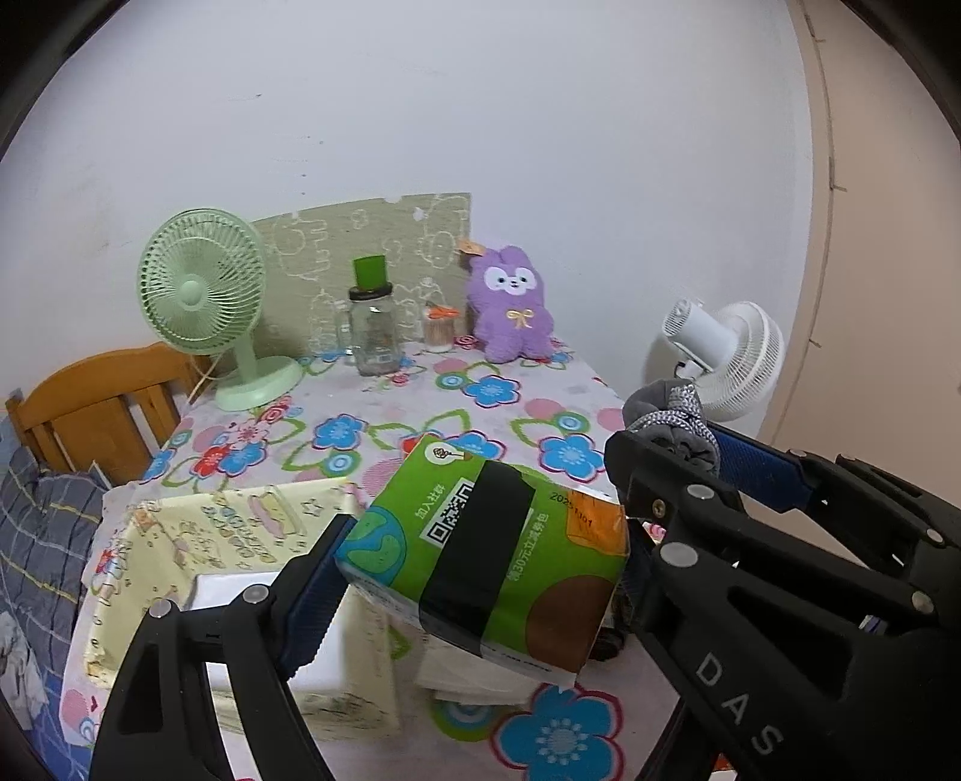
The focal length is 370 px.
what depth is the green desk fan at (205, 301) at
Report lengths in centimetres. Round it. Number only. 37
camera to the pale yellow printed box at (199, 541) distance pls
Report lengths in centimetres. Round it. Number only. 23
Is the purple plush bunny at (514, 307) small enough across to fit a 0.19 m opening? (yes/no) Yes.
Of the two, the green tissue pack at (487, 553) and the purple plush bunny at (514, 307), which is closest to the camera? green tissue pack
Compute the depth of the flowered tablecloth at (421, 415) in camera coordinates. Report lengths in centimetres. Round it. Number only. 48
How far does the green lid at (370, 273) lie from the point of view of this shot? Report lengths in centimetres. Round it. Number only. 51
